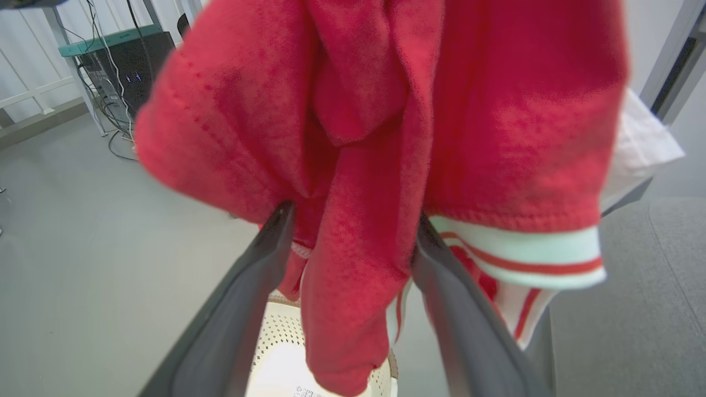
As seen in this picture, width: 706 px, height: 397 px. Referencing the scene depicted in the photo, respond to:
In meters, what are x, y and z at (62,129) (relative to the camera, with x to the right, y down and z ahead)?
(-2.039, -0.461, 1.789)

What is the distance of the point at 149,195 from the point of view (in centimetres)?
103.9

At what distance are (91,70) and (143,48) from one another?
274 mm

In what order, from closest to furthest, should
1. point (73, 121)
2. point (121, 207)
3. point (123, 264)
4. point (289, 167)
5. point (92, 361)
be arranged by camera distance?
point (289, 167)
point (92, 361)
point (123, 264)
point (121, 207)
point (73, 121)

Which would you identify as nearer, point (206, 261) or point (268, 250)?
point (268, 250)

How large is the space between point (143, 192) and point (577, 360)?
1.360 m

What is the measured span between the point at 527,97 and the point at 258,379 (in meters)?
0.611

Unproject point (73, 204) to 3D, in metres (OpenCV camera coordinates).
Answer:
(-1.144, 0.040, 1.056)

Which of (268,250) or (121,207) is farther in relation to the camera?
(121,207)

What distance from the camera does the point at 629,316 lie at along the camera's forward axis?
25.8 cm

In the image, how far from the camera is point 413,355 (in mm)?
517

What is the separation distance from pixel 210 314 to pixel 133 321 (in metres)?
0.808

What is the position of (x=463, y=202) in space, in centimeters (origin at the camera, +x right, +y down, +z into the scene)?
(3.6, 0.2, 8.6)

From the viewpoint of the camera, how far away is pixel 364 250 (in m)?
0.092

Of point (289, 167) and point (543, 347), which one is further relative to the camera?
point (543, 347)

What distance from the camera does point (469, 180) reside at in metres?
0.082

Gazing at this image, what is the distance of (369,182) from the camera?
3.49 inches

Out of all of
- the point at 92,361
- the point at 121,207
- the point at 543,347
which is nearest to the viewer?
the point at 543,347

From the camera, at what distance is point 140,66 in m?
1.398

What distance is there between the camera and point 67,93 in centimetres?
185.3

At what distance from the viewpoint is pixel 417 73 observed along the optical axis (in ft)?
0.218

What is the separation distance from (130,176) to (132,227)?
41.1 centimetres
